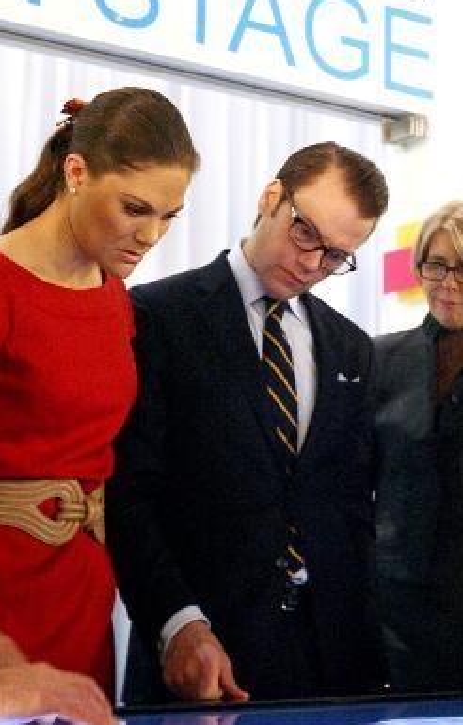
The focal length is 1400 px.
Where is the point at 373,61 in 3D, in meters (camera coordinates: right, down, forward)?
(0.33, -0.70, 3.28)

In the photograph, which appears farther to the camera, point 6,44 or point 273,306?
point 6,44

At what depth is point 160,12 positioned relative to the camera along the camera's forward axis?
9.69 ft

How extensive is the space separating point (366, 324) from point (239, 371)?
1874 millimetres

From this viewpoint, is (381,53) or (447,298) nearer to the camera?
(447,298)

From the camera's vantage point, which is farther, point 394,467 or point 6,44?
point 6,44

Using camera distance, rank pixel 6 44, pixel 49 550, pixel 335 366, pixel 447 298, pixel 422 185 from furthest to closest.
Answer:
pixel 422 185, pixel 6 44, pixel 447 298, pixel 335 366, pixel 49 550

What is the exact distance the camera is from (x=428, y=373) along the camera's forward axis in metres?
2.23

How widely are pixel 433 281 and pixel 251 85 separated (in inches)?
42.3

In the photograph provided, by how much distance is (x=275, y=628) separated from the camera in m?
1.74

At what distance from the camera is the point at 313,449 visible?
180 centimetres

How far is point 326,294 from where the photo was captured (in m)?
3.57

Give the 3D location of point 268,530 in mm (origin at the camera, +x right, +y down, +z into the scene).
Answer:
(46, 209, 1744)

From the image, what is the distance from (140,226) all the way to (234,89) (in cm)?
168

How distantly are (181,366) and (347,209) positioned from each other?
0.33m

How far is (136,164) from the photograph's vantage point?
61.0 inches

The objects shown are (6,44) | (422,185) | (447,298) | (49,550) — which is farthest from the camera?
(422,185)

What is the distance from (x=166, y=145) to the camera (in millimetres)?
1566

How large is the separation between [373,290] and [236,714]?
2.53 meters

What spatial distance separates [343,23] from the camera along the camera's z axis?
319cm

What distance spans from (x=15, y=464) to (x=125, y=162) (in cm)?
35

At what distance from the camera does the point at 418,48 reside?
3349 millimetres

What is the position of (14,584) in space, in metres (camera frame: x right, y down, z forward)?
(-0.24, 0.24, 1.52)
